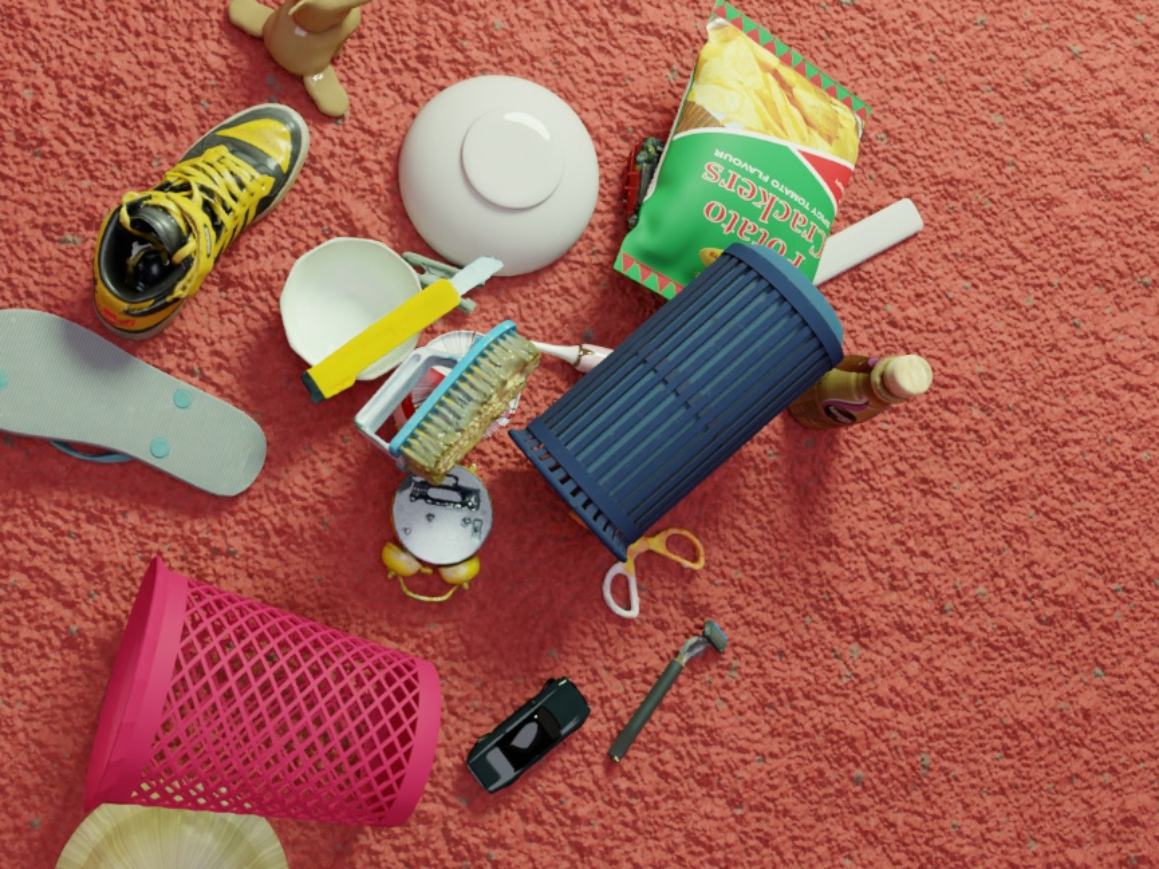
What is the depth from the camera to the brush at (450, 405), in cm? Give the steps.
Edge pixels: (382, 451), (516, 324)
Actual size parallel to the image plane ≈ 13.5 cm
Size in pixels = sqrt((516 - 382)^2 + (451 - 324)^2) = 185 px
Focal length ≈ 1230 px
Depth = focal length * actual size / size in pixels = 1230 * 13.5 / 185 = 89.8 cm
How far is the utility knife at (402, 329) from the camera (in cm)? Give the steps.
Edge pixels: (308, 392), (498, 259)
Actual size parallel to the image plane ≈ 18.4 cm
Size in pixels = sqrt((498 - 308)^2 + (392 - 259)^2) = 232 px
Depth = focal length * actual size / size in pixels = 1230 * 18.4 / 232 = 97.6 cm
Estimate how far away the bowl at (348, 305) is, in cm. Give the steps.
Edge pixels: (358, 237), (359, 379)
Actual size parallel to the image plane ≈ 11.6 cm
Size in pixels = sqrt((359 - 358)^2 + (379 - 237)^2) = 142 px
Depth = focal length * actual size / size in pixels = 1230 * 11.6 / 142 = 100.5 cm
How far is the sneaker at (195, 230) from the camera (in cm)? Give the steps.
Edge pixels: (287, 105), (98, 314)
Actual size parallel to the image plane ≈ 22.1 cm
Size in pixels = sqrt((287 - 98)^2 + (314 - 105)^2) = 282 px
Depth = focal length * actual size / size in pixels = 1230 * 22.1 / 282 = 96.4 cm
